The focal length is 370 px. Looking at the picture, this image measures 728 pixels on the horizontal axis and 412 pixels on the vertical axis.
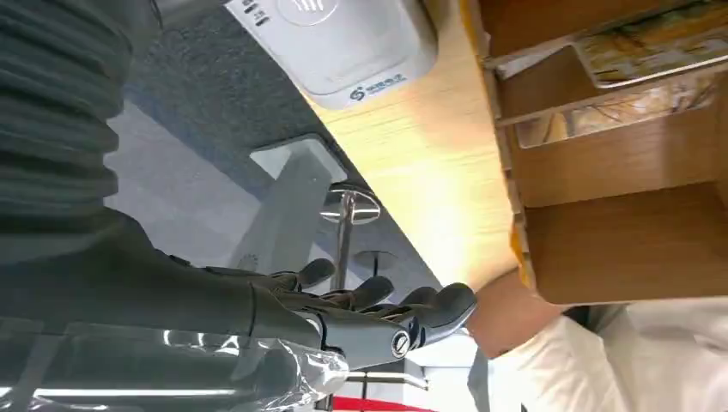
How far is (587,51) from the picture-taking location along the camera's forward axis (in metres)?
0.122

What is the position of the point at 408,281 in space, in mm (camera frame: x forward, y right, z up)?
(2773, 325, -546)

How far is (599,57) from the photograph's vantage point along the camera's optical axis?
11.3 centimetres

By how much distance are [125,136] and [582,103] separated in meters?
1.745

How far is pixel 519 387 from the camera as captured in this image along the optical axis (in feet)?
1.918

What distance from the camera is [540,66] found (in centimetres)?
17.0

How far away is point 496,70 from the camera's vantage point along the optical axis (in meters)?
0.171

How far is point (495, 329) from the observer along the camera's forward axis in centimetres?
56.3

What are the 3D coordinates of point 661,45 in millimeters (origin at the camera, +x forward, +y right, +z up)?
(105, 85, 47)

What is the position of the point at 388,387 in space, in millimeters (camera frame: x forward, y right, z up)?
(5260, 340, -2544)

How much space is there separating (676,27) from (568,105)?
1.65 inches

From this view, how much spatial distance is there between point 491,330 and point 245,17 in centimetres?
53.5

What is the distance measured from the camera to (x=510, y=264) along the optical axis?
493mm

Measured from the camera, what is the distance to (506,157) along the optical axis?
0.565 ft

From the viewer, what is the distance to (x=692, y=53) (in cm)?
9.3
